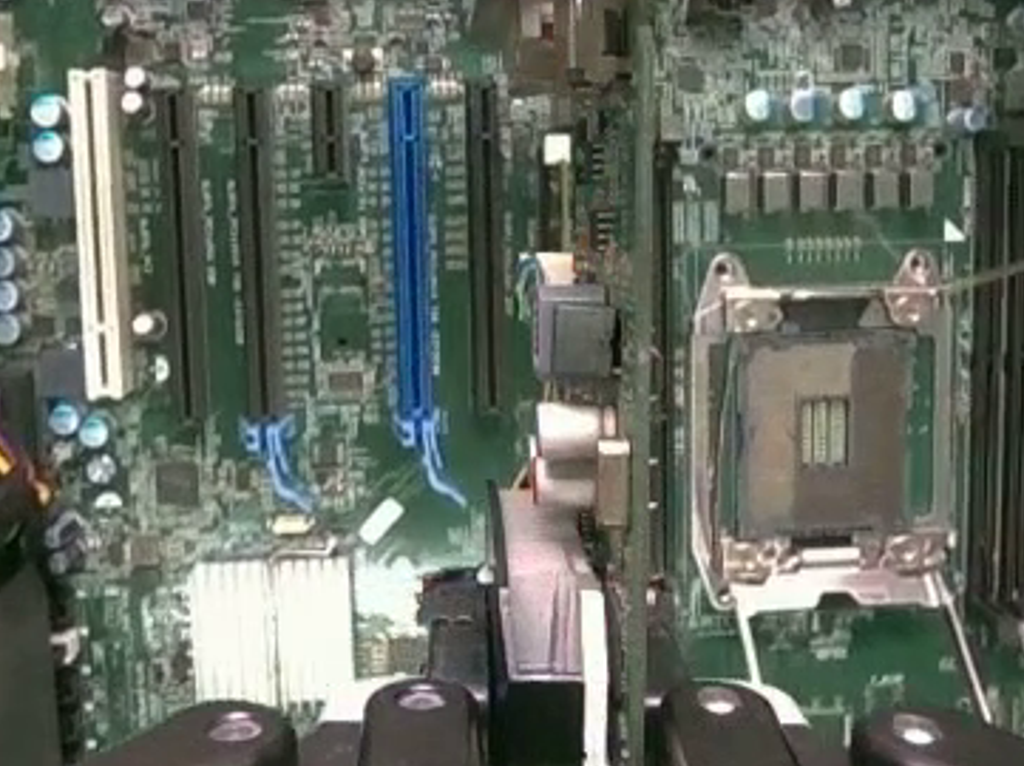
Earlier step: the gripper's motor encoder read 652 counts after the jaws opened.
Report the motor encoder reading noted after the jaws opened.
652 counts
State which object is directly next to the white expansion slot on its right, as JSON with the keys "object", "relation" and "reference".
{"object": "black expansion slot", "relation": "next to", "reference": "white expansion slot"}
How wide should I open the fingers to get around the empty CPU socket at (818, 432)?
5.1 cm.
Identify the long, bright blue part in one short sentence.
It is an expansion card slot on the circuit board.
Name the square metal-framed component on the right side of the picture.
a CPU socket
